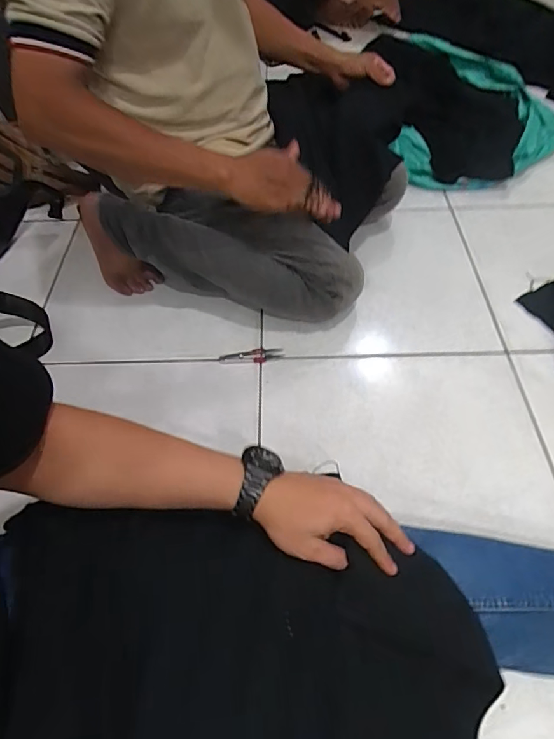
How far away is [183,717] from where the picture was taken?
1.199 ft

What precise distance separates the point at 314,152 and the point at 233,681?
1.00 m

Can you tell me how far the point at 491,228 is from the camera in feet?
3.05

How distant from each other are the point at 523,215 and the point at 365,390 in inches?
21.38

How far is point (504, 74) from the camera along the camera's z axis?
104.5 cm

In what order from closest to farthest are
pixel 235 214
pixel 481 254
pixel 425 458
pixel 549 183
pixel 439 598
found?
1. pixel 439 598
2. pixel 425 458
3. pixel 235 214
4. pixel 481 254
5. pixel 549 183

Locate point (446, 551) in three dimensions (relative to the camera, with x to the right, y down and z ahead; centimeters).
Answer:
(17.4, 18.6, 48.7)

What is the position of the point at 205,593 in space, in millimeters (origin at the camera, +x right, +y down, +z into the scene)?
(-62, 191, 404)

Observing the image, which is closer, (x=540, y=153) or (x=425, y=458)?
(x=425, y=458)

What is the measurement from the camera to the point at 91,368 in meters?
0.76

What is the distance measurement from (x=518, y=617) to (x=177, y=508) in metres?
0.34

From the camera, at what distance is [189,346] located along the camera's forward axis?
2.561 feet

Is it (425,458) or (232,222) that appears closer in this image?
(425,458)

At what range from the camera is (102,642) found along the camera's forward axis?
381mm

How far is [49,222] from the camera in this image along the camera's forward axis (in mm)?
995

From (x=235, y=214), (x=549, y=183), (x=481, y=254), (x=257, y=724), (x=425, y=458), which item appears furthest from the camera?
(x=549, y=183)

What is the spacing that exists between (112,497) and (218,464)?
0.320 feet

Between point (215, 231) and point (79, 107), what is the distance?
0.24 metres

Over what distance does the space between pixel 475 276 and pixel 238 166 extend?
47.6 centimetres

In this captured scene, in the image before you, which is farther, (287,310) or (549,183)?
(549,183)

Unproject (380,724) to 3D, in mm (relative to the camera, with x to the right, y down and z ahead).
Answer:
(81, 279, 372)

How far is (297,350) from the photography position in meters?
0.77

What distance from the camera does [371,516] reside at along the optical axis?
0.45 metres
